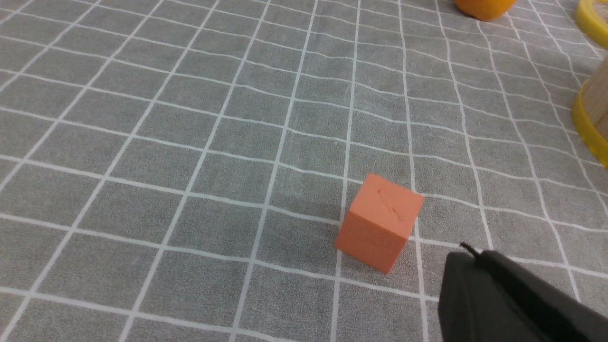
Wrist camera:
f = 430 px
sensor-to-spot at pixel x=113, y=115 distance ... 28.4 centimetres
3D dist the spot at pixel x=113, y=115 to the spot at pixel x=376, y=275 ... 19.7 centimetres
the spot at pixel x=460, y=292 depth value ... 9.8 centimetres
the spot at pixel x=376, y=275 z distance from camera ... 23.6 centimetres
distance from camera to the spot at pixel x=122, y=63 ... 32.6 centimetres
